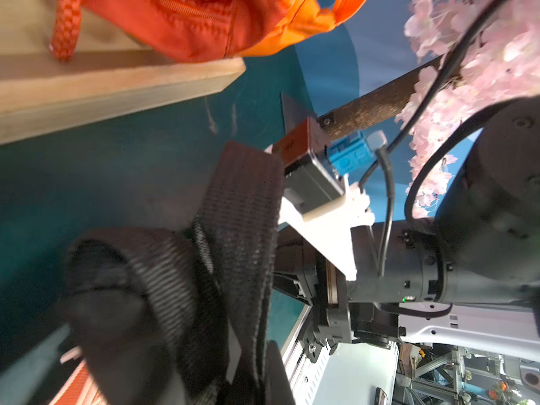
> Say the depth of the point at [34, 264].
I'd estimate 15.7 cm.
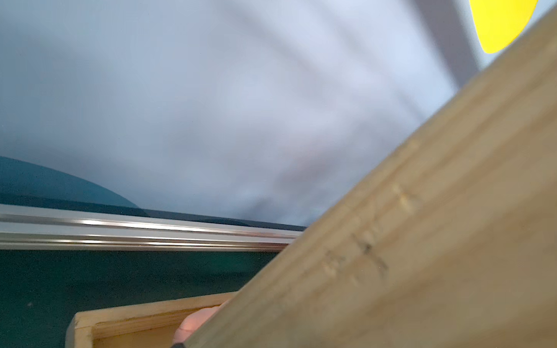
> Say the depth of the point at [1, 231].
I'd estimate 23.7 cm.
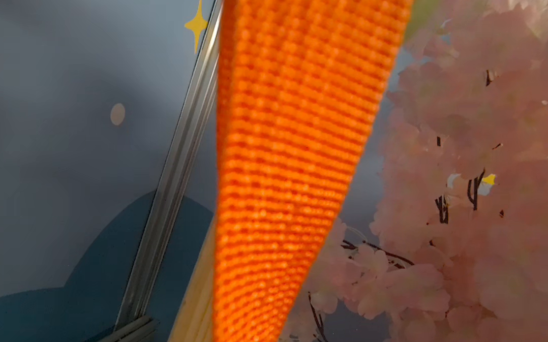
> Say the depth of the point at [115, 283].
I'd estimate 51.2 cm.
